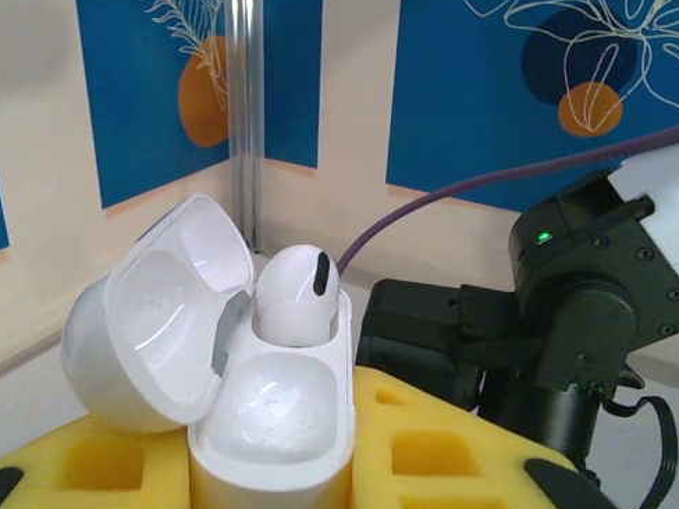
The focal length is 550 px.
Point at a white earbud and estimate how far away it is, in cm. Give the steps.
Location: (298, 287)
Edges: (255, 296), (338, 296)
Apparent span = 338 - 255 = 83 px
Real span ≈ 1.4 cm
Depth = focal length * real span / apparent span = 550 * 1.4 / 83 = 9.3 cm
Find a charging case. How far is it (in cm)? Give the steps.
Location: (166, 352)
Edges: (129, 252), (345, 499)
Apparent span = sqrt((345 - 129)^2 + (499 - 252)^2) = 328 px
Real span ≈ 4.0 cm
Depth = focal length * real span / apparent span = 550 * 4.0 / 328 = 6.7 cm
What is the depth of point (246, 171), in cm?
88.4
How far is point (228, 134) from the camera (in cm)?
86.4
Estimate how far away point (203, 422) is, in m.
0.07
